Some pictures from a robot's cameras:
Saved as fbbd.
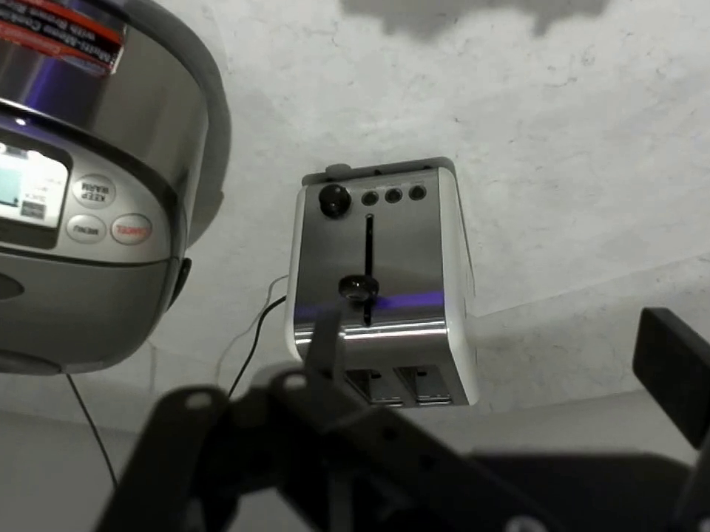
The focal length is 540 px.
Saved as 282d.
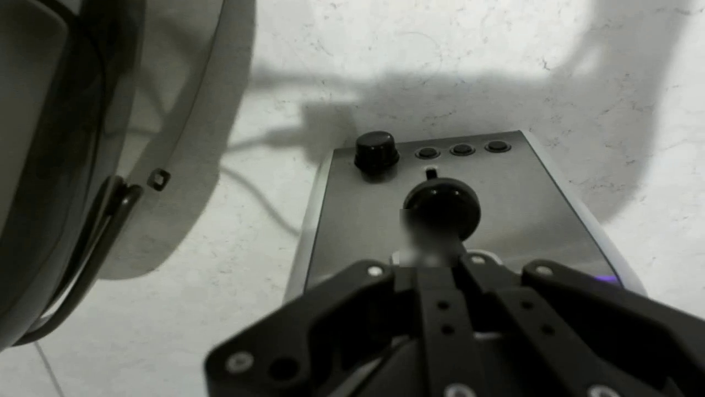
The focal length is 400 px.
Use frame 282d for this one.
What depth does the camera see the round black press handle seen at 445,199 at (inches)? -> Depth: 6.6 inches.
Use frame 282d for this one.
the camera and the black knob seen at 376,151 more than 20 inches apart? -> no
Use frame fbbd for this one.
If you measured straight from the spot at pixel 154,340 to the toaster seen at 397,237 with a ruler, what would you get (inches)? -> It's about 26.6 inches.
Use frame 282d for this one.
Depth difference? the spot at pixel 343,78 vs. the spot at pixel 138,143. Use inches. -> By about 3.4 inches.
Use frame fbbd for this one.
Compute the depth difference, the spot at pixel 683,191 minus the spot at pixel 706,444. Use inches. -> Around 18.0 inches deeper.
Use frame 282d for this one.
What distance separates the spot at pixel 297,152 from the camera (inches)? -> 12.5 inches.
